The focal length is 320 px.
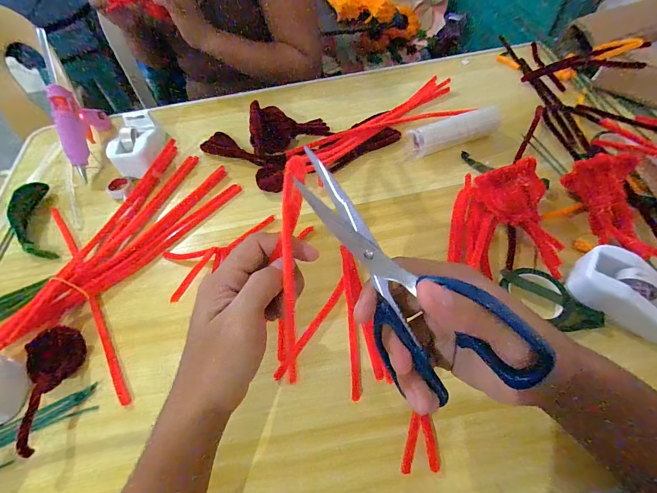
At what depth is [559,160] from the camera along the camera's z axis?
40.1cm

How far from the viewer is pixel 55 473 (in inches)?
10.28

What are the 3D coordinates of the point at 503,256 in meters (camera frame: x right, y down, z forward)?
(0.188, 0.010, 0.342)

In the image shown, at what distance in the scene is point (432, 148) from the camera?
413 millimetres

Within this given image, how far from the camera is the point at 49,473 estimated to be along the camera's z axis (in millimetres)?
261

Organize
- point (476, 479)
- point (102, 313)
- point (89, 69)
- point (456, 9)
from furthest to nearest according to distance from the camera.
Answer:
1. point (89, 69)
2. point (456, 9)
3. point (102, 313)
4. point (476, 479)

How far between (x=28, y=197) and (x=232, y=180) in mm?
252

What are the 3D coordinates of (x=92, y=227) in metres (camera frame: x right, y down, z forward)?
(-0.300, -0.024, 0.404)

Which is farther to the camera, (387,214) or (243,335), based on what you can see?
(387,214)

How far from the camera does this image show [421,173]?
41.4 centimetres

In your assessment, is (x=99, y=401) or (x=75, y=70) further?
(x=75, y=70)

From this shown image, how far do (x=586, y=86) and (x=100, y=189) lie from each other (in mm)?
721

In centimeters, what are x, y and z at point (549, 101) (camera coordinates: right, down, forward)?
(31.9, -20.9, 46.0)

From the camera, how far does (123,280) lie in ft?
1.165

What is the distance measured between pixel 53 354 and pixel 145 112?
0.334m

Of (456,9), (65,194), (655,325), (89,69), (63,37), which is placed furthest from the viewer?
(89,69)

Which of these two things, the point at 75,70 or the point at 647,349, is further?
the point at 75,70

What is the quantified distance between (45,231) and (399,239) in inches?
17.21

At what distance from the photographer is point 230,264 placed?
21.6cm

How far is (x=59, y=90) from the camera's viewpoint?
1.322 feet

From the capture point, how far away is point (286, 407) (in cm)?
28.2

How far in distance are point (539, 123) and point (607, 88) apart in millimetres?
132
